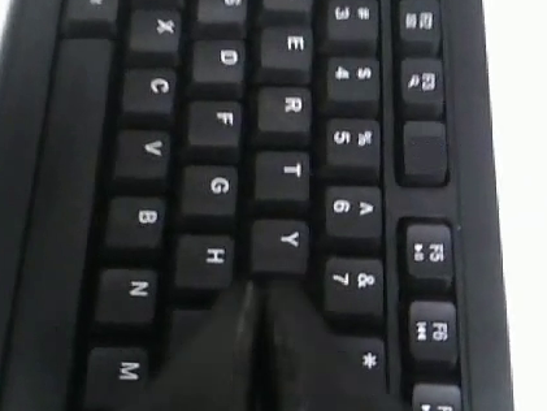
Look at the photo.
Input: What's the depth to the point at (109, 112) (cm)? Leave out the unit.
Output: 17.9
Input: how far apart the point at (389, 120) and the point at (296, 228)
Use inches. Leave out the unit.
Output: 1.6
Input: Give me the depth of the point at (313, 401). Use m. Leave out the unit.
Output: 0.075
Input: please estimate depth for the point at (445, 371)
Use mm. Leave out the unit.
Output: 160
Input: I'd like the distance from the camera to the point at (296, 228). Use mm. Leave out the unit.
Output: 167
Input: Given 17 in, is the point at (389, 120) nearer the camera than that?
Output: Yes
